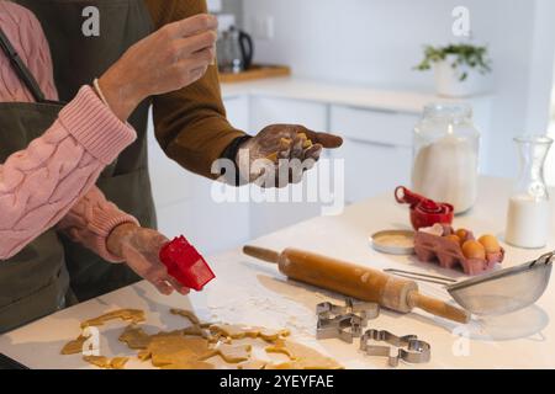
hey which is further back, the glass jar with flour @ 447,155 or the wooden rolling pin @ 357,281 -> Looks like the glass jar with flour.
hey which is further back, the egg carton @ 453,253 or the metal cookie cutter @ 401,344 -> Looks like the egg carton.
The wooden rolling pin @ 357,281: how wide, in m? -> 0.052 m or so.
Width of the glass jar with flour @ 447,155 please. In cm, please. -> Best guess: 13.3 cm.
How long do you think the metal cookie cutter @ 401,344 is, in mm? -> I'd say 109 mm.
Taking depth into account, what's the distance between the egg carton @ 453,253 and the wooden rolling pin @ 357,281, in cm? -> That's roughly 24.2 cm.
